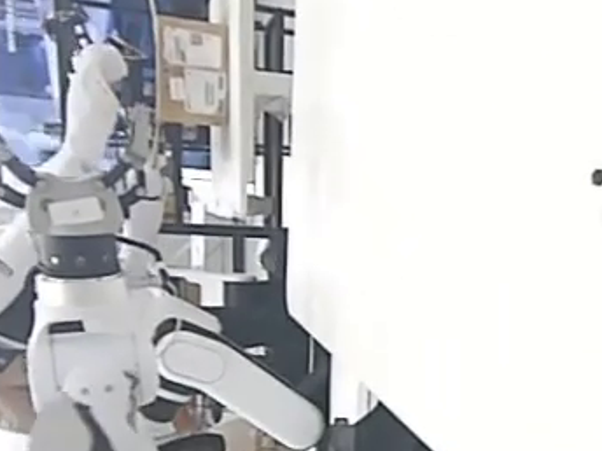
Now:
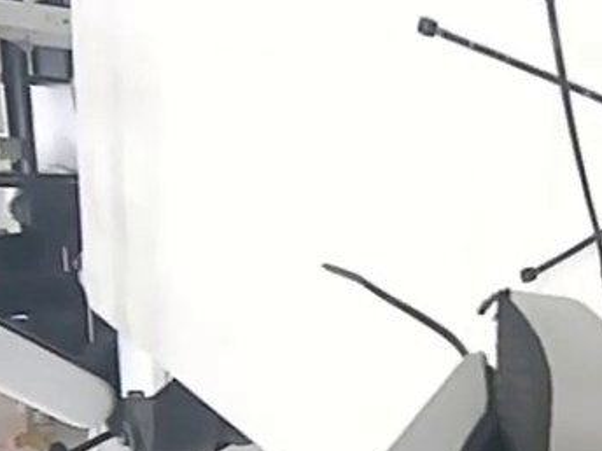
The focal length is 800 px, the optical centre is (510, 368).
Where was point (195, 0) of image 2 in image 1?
[376, 13]
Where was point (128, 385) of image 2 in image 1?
[336, 411]
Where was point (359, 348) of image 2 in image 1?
[475, 298]
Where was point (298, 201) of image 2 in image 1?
[438, 172]
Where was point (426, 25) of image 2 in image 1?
out of view
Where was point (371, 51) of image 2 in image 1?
[497, 14]
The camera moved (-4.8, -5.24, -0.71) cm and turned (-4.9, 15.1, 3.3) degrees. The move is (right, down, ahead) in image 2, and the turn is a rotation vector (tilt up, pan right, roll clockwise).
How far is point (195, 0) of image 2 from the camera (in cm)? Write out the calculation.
Match in image 1: (376, 13)
Lens distortion: too large to triangulate
Depth ≈ 48.6 cm
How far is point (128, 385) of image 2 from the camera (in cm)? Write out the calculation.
Match in image 1: (336, 411)
Lens distortion: too large to triangulate
Depth ≈ 209.5 cm
